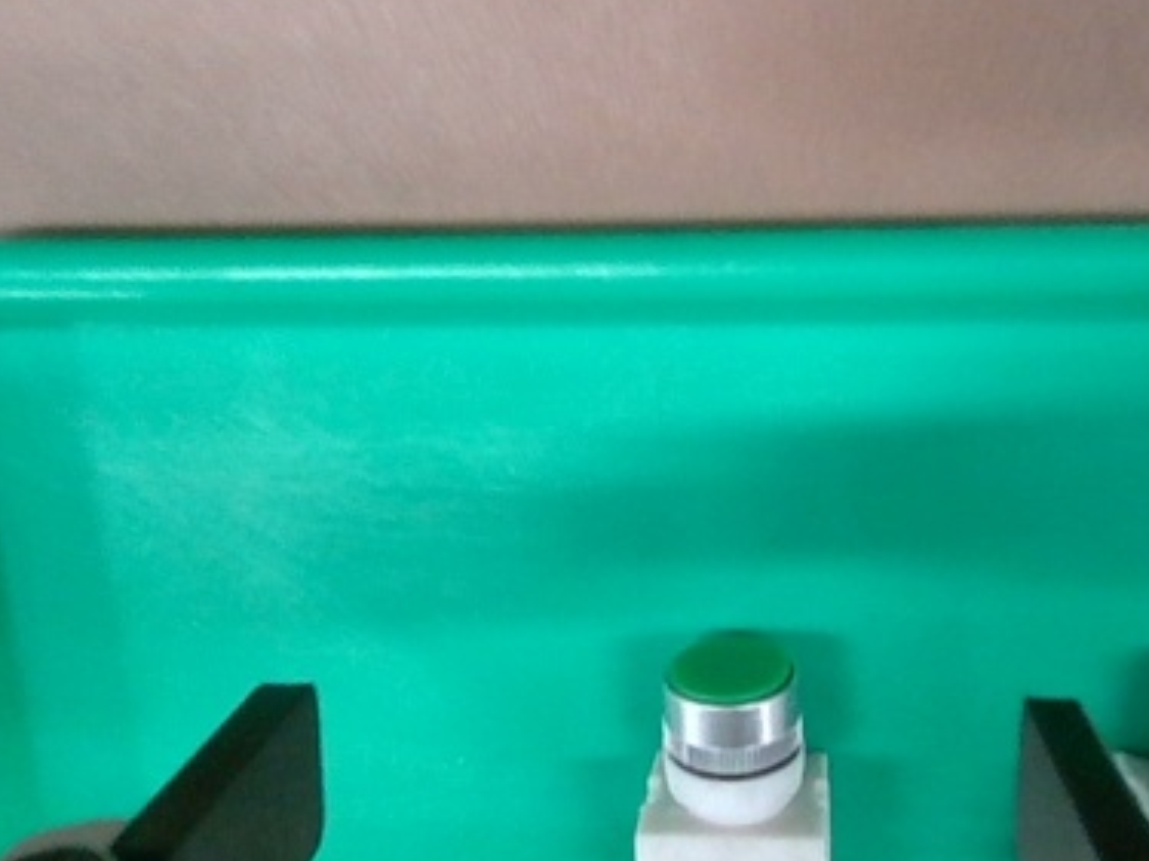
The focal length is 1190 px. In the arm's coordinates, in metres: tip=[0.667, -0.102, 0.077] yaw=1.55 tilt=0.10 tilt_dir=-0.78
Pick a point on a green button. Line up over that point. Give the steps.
Green button: at (730, 669)
Where the gripper would land: (723, 553)
Error right in the image ≈ 0.002 m
Error up in the image ≈ -0.019 m
Image right, in the arm's axes = (cos(yaw), sin(yaw)) = (cos(1.55), sin(1.55)) = (0.021, 1.000)
Image up, in the arm's axes = (-sin(yaw), cos(yaw)) = (-1.000, 0.021)
Move = error right × image right + error up × image up = 0.002 × (0.021, 1.000) + (-0.019) × (-1.000, 0.021) = (0.019, 0.002) m
Goal = tip + move = (0.667, -0.102) + (0.019, 0.002) = (0.686, -0.100) m
Distance to move = √(0.019² + 0.002²) = 0.019 m
Lined up already (within 0.02 m)? 0.019 < 0.02, so yes
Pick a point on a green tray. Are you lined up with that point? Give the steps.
Green tray: at (445, 479)
Where the gripper would land: (723, 553)
Error right in the image ≈ -0.057 m
Error up in the image ≈ 0.016 m
Image right, in the arm's axes = (cos(yaw), sin(yaw)) = (cos(1.55), sin(1.55)) = (0.021, 1.000)
Image up, in the arm's axes = (-sin(yaw), cos(yaw)) = (-1.000, 0.021)
Move = error right × image right + error up × image up = -0.057 × (0.021, 1.000) + 0.016 × (-1.000, 0.021) = (-0.017, -0.057) m
Goal = tip + move = (0.667, -0.102) + (-0.017, -0.057) = (0.650, -0.159) m
Distance to move = √((-0.017)² + (-0.057)²) = 0.059 m
Lined up (within 0.02 m)? 0.059 ≥ 0.02, so no
